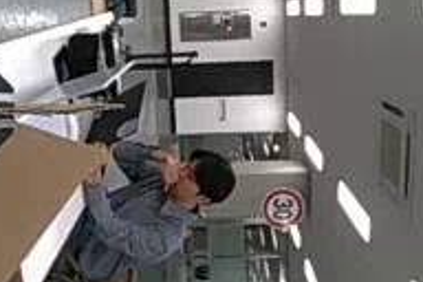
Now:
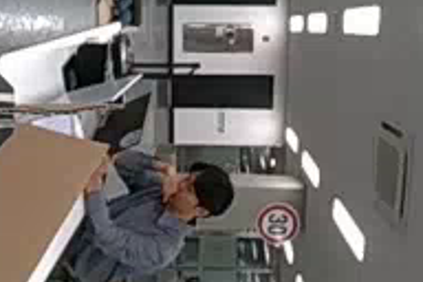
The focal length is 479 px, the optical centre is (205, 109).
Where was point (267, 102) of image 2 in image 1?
[268, 88]
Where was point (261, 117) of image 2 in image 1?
[262, 104]
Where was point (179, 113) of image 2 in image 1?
[180, 103]
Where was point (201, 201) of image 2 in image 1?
[203, 189]
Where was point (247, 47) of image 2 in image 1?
[245, 33]
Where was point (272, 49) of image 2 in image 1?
[270, 34]
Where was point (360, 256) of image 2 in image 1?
[366, 237]
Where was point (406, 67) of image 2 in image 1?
[405, 45]
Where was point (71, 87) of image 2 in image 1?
[63, 78]
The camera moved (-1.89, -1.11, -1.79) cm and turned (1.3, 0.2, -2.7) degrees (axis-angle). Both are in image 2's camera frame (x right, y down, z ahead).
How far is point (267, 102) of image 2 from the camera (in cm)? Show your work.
Same point in image 1: (268, 88)
Lens distortion: small
With the camera's turn undone = (268, 88) rotated by (-1.3, -0.2, 2.7) degrees = (267, 102)
Parallax in x = 267 − 267 = 0 px, too small to triangulate
Depth ≈ 1032.6 cm
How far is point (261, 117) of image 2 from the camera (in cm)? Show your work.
Same point in image 1: (262, 104)
Lens distortion: small
With the camera's turn undone = (262, 104) rotated by (-1.3, -0.2, 2.7) degrees = (260, 118)
Parallax in x = 260 − 261 = -1 px, too small to triangulate
Depth ≈ 1040.4 cm
